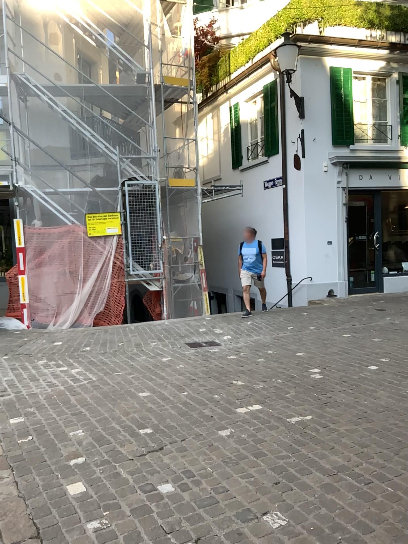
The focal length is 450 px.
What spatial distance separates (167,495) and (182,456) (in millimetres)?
440

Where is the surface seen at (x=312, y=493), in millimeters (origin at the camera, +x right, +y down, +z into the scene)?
(568, 1180, 2355)

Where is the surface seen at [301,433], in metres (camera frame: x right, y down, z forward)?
(0.68, 1.15, 3.11)

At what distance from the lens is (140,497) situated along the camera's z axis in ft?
7.88

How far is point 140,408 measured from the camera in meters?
3.76

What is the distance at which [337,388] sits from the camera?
407 centimetres

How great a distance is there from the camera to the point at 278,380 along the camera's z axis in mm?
4410

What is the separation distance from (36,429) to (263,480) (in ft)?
5.98

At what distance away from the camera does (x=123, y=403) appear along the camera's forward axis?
3887 millimetres

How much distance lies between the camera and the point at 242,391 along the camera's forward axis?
4.11 m

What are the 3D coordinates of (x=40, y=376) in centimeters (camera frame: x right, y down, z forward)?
(-176, 119, 489)

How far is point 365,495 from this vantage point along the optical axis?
7.56 feet

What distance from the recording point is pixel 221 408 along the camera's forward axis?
3.68 metres

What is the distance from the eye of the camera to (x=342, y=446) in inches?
113
